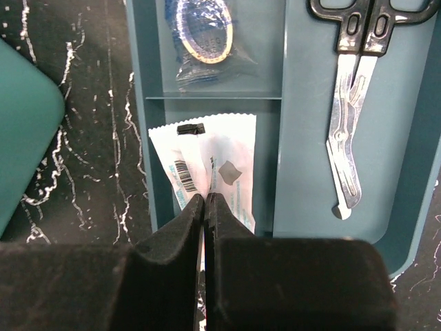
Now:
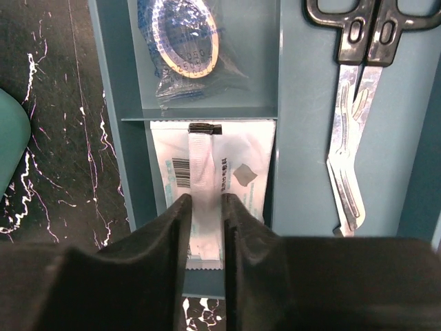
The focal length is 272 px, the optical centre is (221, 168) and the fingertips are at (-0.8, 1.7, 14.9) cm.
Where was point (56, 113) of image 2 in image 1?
[88, 95]
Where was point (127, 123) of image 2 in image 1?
[151, 102]
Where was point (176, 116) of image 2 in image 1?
[193, 98]
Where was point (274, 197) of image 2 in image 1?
[277, 179]
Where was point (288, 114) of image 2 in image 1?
[291, 99]
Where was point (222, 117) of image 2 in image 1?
[233, 100]
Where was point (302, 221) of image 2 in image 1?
[303, 201]
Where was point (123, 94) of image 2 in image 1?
[149, 76]
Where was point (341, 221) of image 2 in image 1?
[339, 200]
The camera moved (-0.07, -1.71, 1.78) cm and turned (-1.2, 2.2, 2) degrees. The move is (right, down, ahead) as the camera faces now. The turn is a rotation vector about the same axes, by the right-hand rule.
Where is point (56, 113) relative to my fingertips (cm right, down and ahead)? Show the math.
In image 1: (88, 95)
Lens distortion: small
Without the rotation = (88, 95) rotated by (1.2, -2.2, -2) degrees = (71, 92)
Shift in y = 92 − 113 = -21 px
Pixels from centre = 92 − 168 = -76 px
Depth = (focal length × move down − pixels from centre × move ahead) ÷ shift = (272 × (-1.71) − (-76) × 1.78) ÷ (-21) = (-465.12 − (-135.28)) ÷ (-21) = -329.84 ÷ (-21) = 15.7 cm
Right of the camera = (x − centre x) × depth ÷ focal length = (56 − 221) × 15.7 ÷ 272 = -9.5 cm
Down from the camera = (y − centre y) × depth ÷ focal length = (113 − 168) × 15.7 ÷ 272 = -3.2 cm
From the fingertips = (right, down, depth) − fingertips = (-9.5, -3.2, 15.7) − (-0.8, 1.7, 14.9) = (-8.7, -4.9, 0.8) cm
Is that point where the fingertips would close? no
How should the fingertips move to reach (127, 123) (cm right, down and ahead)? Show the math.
In image 1: (151, 102)
Lens distortion: small
Without the rotation = (151, 102) rotated by (1.2, -2.2, -2) degrees = (137, 98)
Shift in y = 98 − 123 = -25 px
Pixels from centre = 98 − 168 = -70 px
Depth = (focal length × move down − pixels from centre × move ahead) ÷ shift = (272 × (-1.71) − (-70) × 1.78) ÷ (-25) = (-465.12 − (-124.6)) ÷ (-25) = -340.52 ÷ (-25) = 13.6 cm
Right of the camera = (x − centre x) × depth ÷ focal length = (127 − 221) × 13.6 ÷ 272 = -4.7 cm
Down from the camera = (y − centre y) × depth ÷ focal length = (123 − 168) × 13.6 ÷ 272 = -2.2 cm
From the fingertips = (right, down, depth) − fingertips = (-4.7, -2.2, 13.6) − (-0.8, 1.7, 14.9) = (-3.9, -3.9, -1.3) cm
Is that point where the fingertips would close? no
